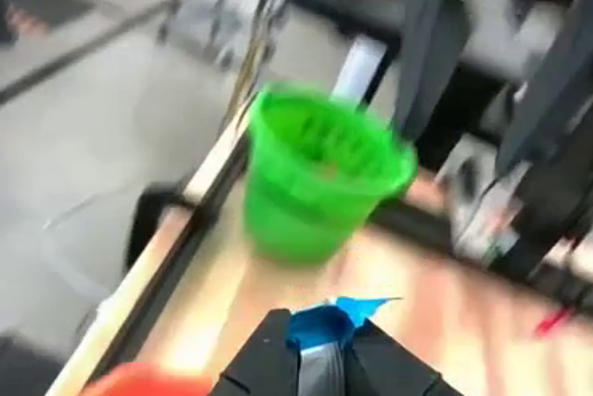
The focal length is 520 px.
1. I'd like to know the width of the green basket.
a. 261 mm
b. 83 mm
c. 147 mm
c
